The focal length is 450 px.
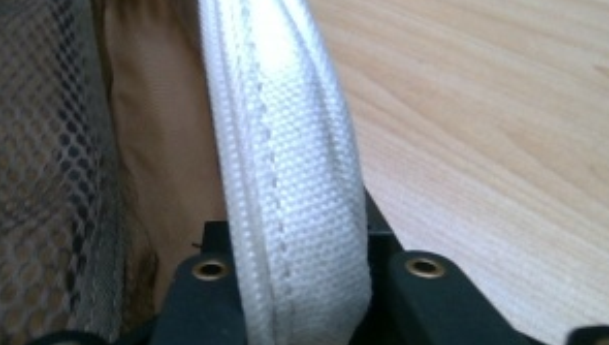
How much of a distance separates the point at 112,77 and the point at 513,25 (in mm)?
190

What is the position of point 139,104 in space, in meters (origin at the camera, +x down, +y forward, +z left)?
(-0.029, 0.184, 0.071)

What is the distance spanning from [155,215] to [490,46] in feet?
0.553

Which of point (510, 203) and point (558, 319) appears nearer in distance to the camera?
point (558, 319)

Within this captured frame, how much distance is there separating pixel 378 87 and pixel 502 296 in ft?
0.312

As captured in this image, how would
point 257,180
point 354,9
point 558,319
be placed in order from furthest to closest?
point 354,9 → point 558,319 → point 257,180

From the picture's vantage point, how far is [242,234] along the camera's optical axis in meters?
0.066

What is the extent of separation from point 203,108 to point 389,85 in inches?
3.22

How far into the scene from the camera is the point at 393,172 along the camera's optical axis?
0.584 ft

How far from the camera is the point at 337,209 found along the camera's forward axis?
0.071 meters

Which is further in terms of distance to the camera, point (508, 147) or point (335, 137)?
point (508, 147)

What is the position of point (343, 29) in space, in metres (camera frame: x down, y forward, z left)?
(-0.069, 0.219, -0.018)

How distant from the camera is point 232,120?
68 mm

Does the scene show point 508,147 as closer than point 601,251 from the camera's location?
No

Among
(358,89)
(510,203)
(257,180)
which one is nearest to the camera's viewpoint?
(257,180)

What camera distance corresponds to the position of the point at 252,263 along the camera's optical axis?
0.215ft

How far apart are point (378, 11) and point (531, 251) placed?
0.131 m

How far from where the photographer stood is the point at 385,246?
0.083 metres

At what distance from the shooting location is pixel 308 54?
0.245ft

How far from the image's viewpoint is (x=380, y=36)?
0.218 meters

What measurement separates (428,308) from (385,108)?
13.8cm

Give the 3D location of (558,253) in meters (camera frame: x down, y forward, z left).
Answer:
(0.028, 0.165, -0.086)

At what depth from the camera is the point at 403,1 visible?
233 millimetres
